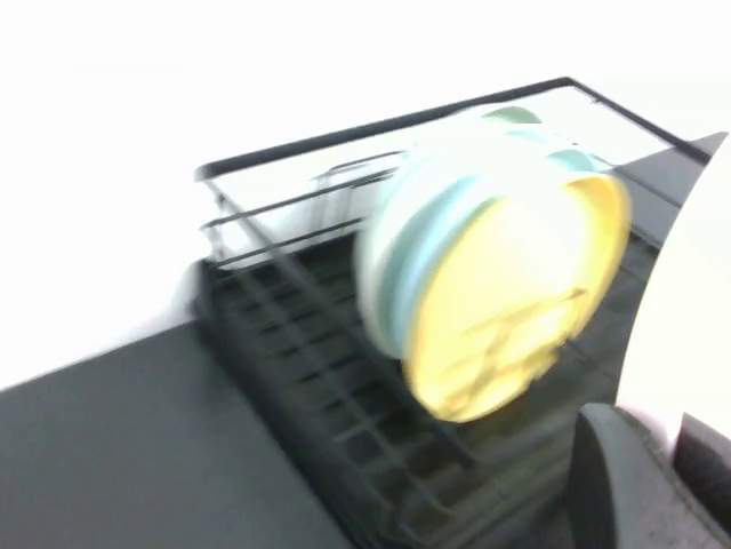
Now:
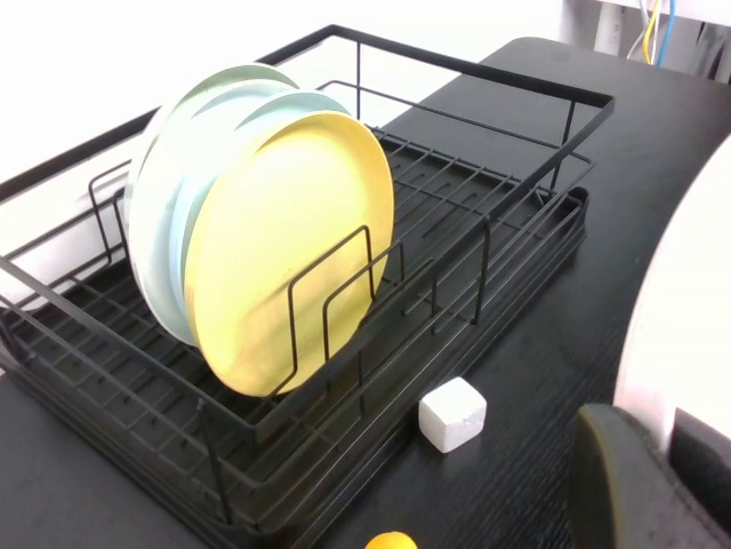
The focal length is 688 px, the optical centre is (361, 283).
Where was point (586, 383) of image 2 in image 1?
out of view
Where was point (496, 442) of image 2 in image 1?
hidden
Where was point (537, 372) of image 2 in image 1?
hidden
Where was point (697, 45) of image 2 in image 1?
out of view
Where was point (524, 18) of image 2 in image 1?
out of view
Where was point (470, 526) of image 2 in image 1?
out of view
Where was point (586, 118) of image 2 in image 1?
out of view
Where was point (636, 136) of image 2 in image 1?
out of view
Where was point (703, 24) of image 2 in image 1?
out of view
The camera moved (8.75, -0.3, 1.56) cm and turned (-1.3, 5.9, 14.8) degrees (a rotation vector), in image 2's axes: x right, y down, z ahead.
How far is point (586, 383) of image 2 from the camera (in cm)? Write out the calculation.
Same point in image 1: out of view, so can't triangulate
Depth by eye ≈ 52.6 cm
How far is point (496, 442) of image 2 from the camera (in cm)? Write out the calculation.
Same point in image 1: hidden, so can't triangulate
Depth by eye ≈ 48.7 cm
